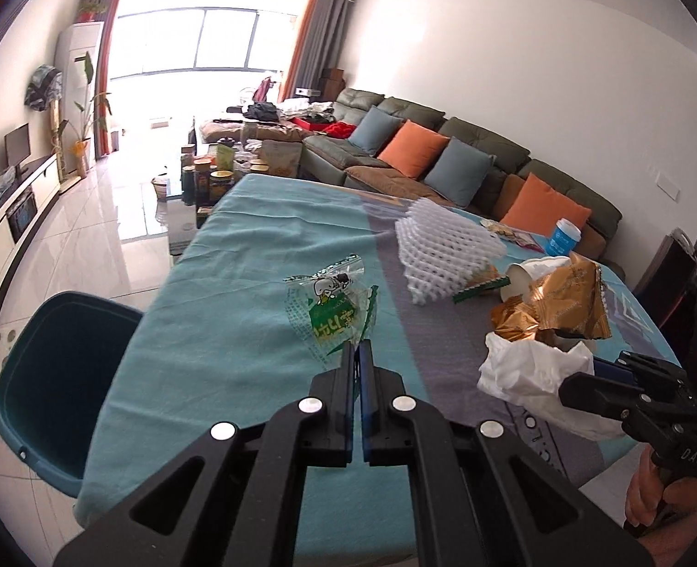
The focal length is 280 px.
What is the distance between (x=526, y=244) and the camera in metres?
0.455

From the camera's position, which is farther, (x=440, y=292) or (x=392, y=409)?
(x=440, y=292)

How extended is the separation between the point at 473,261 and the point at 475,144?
177.8 cm

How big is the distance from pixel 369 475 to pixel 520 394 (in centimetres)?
9.1

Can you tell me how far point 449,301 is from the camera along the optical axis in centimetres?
26.9

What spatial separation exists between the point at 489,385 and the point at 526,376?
0.024 meters

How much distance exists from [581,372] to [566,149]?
6.221 feet

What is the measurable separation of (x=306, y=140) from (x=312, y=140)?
0.068 metres

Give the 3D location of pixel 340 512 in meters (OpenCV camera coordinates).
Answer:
(-0.005, 0.115, 0.108)

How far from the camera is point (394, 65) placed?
2257mm

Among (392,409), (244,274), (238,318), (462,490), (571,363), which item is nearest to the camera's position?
(462,490)

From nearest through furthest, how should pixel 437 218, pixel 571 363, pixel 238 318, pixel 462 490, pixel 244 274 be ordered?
pixel 462 490, pixel 571 363, pixel 238 318, pixel 244 274, pixel 437 218

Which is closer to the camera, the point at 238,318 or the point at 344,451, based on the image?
the point at 344,451

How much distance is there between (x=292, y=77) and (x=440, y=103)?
204.8 centimetres

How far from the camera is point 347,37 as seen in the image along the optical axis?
8.822ft

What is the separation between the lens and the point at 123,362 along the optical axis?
13.5cm

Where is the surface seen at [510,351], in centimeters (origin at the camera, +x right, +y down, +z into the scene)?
(8.2, 3.5, 12.4)

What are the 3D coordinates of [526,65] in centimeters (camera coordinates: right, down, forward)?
(123.5, -151.6, 121.4)

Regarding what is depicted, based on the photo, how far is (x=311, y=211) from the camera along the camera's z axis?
0.342 m

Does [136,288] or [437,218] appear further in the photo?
[136,288]

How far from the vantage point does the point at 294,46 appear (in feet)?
8.381

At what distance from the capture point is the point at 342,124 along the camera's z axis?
7.640 ft

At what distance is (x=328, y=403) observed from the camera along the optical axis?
81 mm
